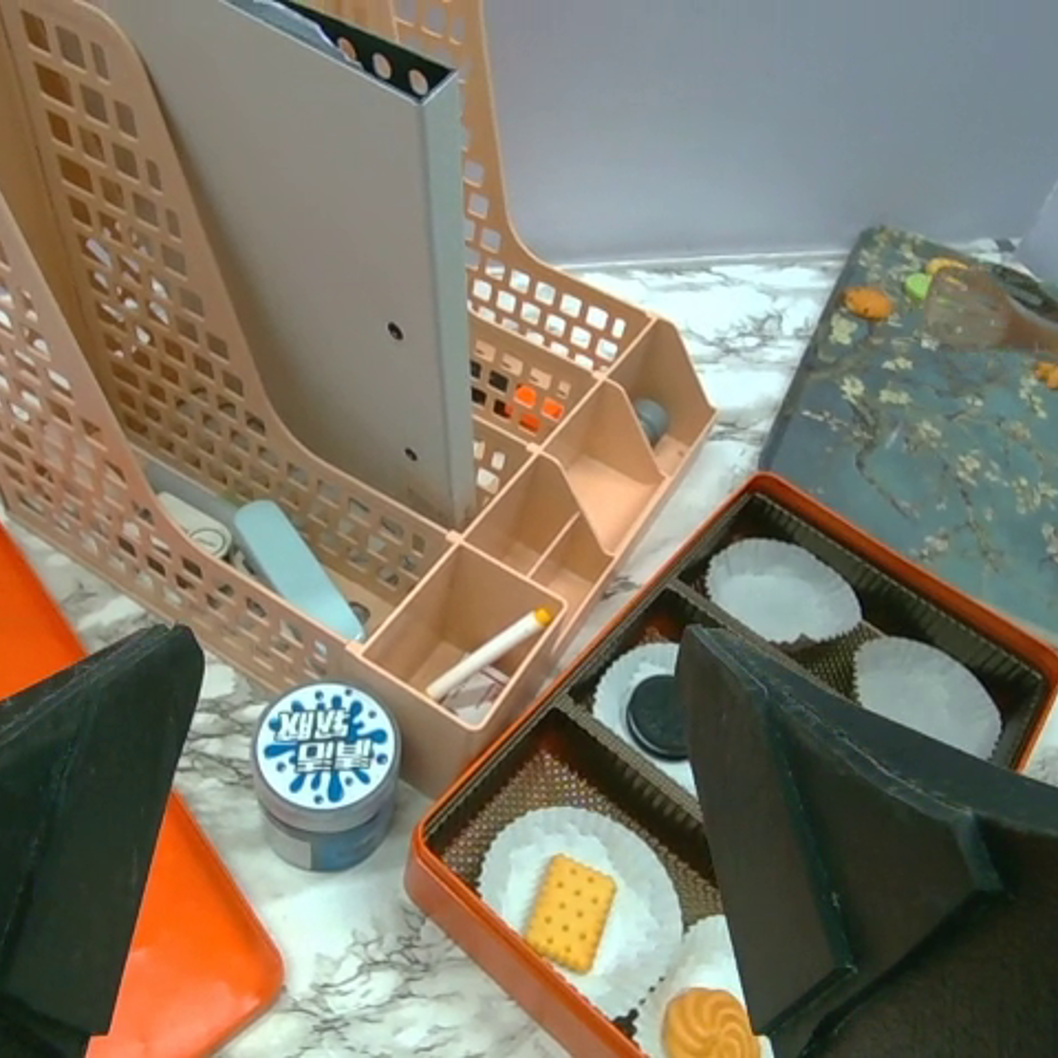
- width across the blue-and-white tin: 59 millimetres
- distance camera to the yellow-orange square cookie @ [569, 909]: 393 millimetres
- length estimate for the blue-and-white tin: 84 millimetres
